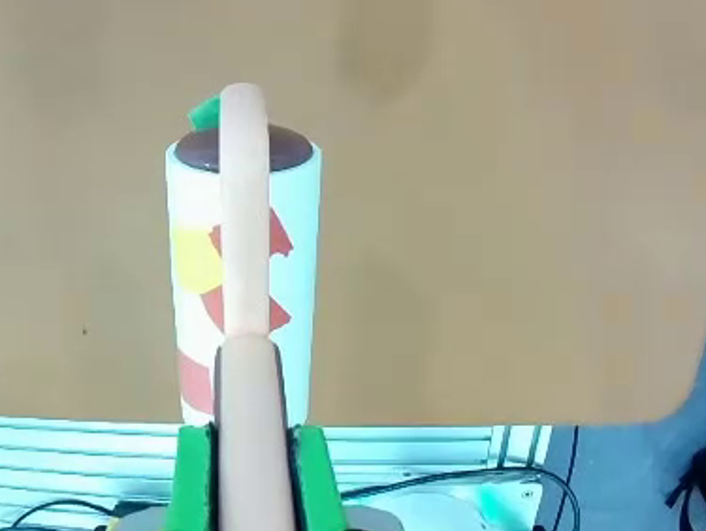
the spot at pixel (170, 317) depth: 18 in.
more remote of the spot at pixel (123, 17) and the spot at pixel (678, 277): The spot at pixel (678, 277).
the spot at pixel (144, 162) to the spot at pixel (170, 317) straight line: 4 in.
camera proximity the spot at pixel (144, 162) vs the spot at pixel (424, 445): The spot at pixel (144, 162).
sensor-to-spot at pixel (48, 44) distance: 15 in.
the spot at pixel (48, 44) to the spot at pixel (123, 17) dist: 2 in.
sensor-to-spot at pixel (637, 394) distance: 19 in.
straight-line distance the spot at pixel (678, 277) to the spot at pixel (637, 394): 4 in.
